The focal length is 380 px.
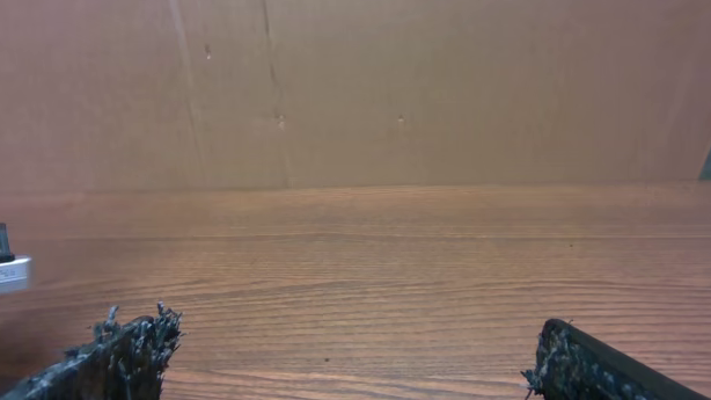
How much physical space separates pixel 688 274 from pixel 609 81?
0.295 metres

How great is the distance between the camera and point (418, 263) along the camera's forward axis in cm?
43.0

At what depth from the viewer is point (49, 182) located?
691 mm

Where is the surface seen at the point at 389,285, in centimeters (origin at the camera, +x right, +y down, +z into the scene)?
(3.6, 9.1, 39.8)

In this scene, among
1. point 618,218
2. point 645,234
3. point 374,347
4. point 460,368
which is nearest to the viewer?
point 460,368

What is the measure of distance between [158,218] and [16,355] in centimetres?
26.1

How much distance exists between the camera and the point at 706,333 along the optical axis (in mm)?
315

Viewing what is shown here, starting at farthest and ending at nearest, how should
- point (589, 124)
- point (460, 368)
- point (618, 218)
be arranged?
point (589, 124) → point (618, 218) → point (460, 368)

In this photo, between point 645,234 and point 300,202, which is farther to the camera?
point 300,202

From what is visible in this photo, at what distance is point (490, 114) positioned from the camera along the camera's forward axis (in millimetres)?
575

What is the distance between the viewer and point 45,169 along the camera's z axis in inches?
26.81

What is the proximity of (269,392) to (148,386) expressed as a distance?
233 millimetres

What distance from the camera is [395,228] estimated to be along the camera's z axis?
504 millimetres

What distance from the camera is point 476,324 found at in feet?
1.120

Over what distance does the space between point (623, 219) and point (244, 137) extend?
56.9cm

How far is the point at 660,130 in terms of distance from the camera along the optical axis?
56.2 cm

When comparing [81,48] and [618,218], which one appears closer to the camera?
[618,218]

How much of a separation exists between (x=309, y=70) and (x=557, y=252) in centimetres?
42.3

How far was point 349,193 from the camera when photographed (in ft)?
2.030

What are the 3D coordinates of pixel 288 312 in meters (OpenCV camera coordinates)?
(-0.066, 0.111, 0.371)

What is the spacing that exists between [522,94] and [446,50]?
5.25 inches

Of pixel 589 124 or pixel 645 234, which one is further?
pixel 589 124

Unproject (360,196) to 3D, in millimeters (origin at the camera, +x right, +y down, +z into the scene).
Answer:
(9, -5, 602)
